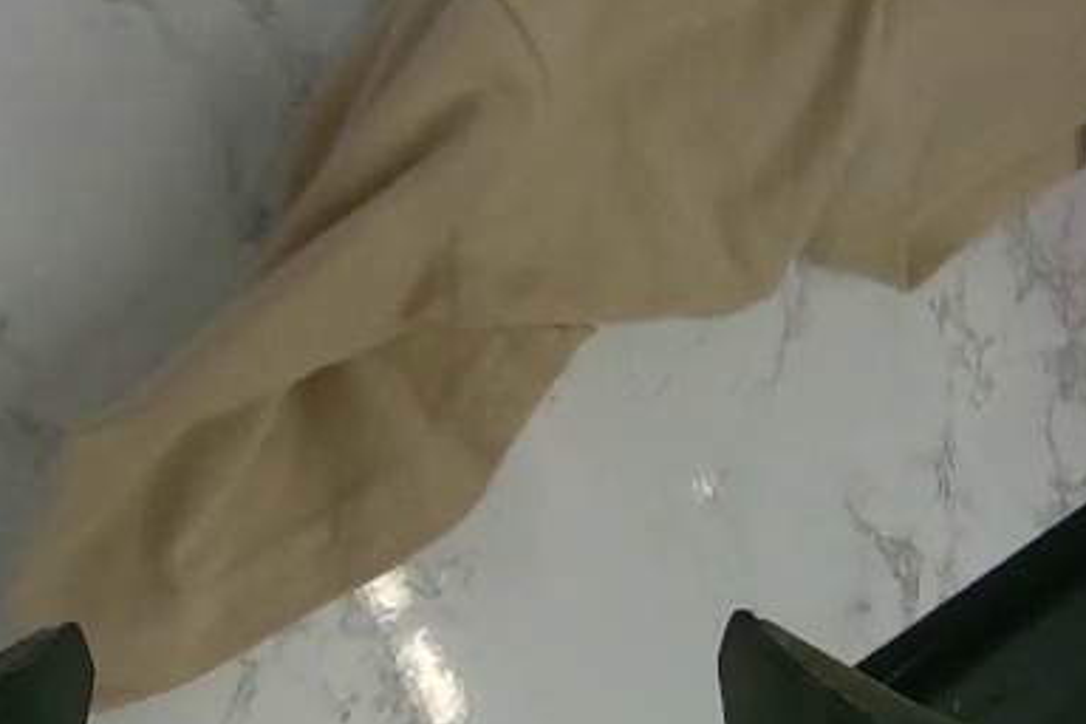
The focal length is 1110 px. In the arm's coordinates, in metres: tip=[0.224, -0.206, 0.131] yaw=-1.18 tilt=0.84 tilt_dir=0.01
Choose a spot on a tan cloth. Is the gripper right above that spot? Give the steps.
Tan cloth: at (668, 63)
Spot straight below the gripper: (222, 545)
Error right in the image ≈ 0.092 m
Error up in the image ≈ 0.106 m
Image right, in the arm's axes = (cos(yaw), sin(yaw)) = (cos(-1.18), sin(-1.18)) = (0.381, -0.925)
Image up, in the arm's axes = (-sin(yaw), cos(yaw)) = (0.925, 0.381)
Move = error right × image right + error up × image up = 0.092 × (0.381, -0.925) + 0.106 × (0.925, 0.381) = (0.133, -0.045) m
Goal = tip + move = (0.224, -0.206) + (0.133, -0.045) = (0.357, -0.251) m
Distance to move = √(0.133² + (-0.045)²) = 0.140 m
Lined up (within 0.02 m)? 0.140 ≥ 0.02, so no
